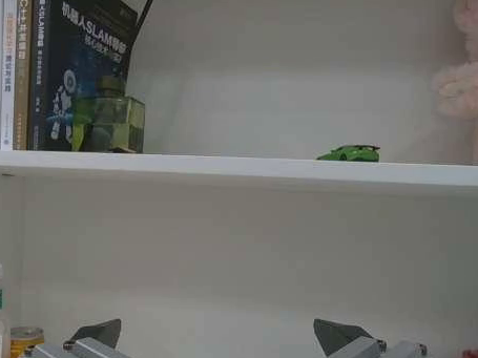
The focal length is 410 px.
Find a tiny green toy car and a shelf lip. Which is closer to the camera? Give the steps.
Tiny green toy car: pixel (353, 152), depth ≈ 42.3 cm
Shelf lip: pixel (395, 179), depth ≈ 37.8 cm
Comparison: 37.8 < 42.3
Answer: shelf lip
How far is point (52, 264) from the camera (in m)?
0.73
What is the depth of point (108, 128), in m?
0.56
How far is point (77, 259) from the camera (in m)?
0.71
